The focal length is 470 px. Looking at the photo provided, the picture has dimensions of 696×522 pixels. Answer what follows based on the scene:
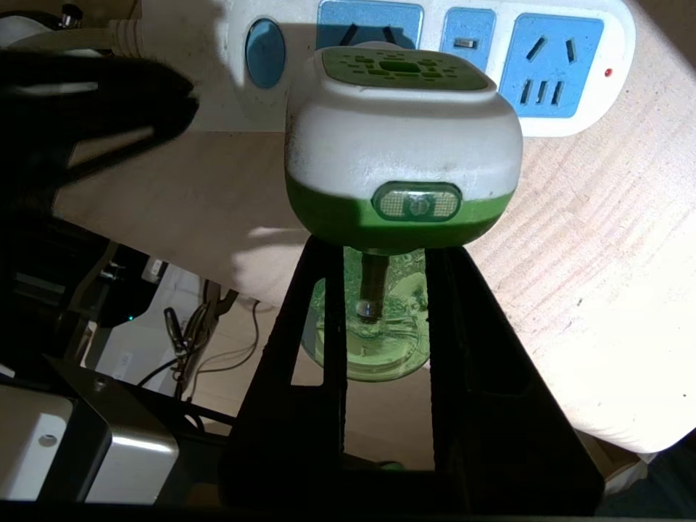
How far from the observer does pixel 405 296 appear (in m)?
0.123

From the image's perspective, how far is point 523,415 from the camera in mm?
75

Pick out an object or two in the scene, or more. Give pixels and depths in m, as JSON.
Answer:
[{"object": "power strip", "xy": [560, 80], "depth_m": 0.176}]

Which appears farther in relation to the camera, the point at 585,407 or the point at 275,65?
the point at 585,407

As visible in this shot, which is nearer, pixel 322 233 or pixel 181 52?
pixel 322 233

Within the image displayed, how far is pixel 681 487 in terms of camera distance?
113.1cm

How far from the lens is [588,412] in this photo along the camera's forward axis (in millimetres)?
341

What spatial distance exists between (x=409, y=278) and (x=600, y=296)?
0.214 m

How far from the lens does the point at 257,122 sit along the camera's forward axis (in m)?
0.171

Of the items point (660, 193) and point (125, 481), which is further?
point (125, 481)

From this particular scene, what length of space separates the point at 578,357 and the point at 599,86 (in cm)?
18.9

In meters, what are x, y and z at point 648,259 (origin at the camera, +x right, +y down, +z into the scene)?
(0.175, -0.001, 0.275)

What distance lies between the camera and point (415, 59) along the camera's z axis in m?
0.113

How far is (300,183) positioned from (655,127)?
0.215 m

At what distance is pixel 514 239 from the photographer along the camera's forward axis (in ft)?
0.815

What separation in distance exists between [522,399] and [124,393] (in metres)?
0.382

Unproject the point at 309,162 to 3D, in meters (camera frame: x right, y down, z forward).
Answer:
(-0.008, -0.020, 0.094)

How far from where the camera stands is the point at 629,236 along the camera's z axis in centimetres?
26.4
